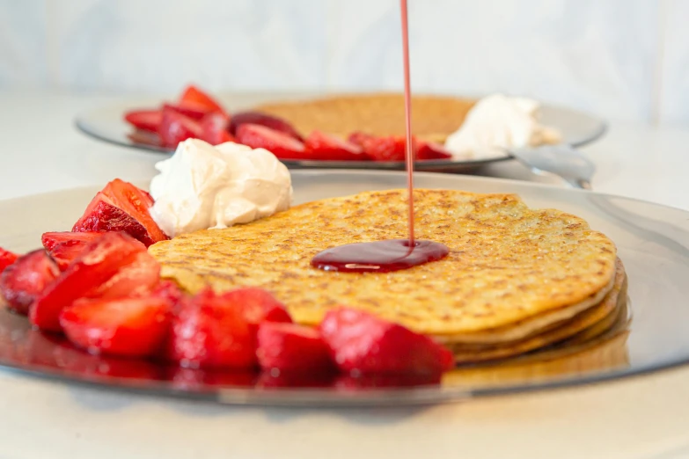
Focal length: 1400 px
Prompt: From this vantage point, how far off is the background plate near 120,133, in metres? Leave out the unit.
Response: 0.697

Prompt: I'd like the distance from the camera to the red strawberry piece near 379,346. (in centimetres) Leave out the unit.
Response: 35.9

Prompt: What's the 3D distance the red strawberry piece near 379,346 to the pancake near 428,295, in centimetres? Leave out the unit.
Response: 4.7

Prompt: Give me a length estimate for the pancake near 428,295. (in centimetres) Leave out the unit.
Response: 14.4

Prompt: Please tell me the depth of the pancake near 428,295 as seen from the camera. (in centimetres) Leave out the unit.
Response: 40.3

